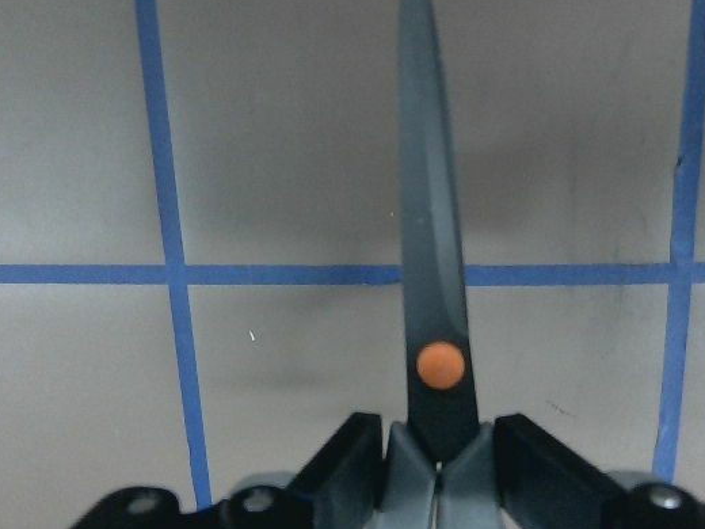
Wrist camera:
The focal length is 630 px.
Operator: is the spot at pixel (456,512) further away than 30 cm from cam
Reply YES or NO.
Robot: NO
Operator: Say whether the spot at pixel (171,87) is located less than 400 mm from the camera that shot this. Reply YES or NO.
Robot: YES
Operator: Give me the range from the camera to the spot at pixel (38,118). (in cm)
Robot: ~30.0 cm
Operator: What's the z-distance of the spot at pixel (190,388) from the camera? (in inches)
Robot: ~12.3 in
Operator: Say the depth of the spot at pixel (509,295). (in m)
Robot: ~0.285 m
